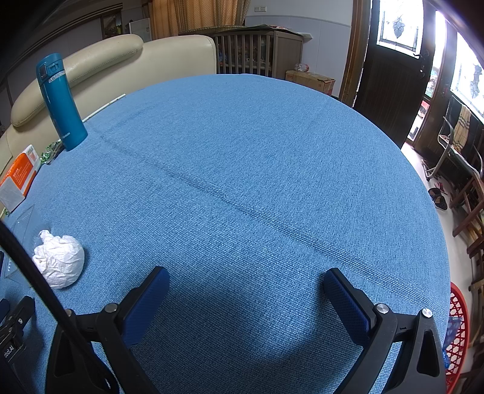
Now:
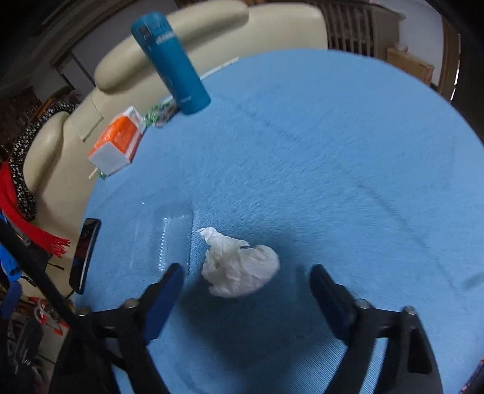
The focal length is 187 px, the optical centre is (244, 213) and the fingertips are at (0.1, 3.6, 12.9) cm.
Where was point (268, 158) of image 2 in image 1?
[104, 173]
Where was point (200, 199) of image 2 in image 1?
[56, 217]
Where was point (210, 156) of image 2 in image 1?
[69, 181]
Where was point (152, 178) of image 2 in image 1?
[34, 208]
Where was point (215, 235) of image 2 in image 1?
[47, 235]
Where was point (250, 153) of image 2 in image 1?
[94, 173]
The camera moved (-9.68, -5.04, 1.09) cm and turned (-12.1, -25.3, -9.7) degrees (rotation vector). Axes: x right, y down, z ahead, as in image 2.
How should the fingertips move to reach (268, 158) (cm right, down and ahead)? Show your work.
In image 1: (104, 173)
Lens distortion: too large to triangulate
Depth ≈ 20.5 cm
Right of the camera ≈ 2.6 cm
Down from the camera ≈ -6.3 cm
From the fingertips = (right, down, depth) − fingertips = (2.6, -6.3, 20.5) − (0.1, 3.6, 12.9) = (2.5, -9.9, 7.6) cm
Is that point where the fingertips would close? no
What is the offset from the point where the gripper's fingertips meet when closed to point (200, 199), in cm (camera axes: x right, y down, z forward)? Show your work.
In image 1: (56, 217)
Lens distortion: too large to triangulate
Depth ≈ 20.8 cm
Right of the camera ≈ -5.1 cm
Down from the camera ≈ -1.7 cm
From the fingertips = (right, down, depth) − fingertips = (-5.1, -1.7, 20.8) − (0.1, 3.6, 12.9) = (-5.2, -5.3, 7.9) cm
Is that point where the fingertips would close? no
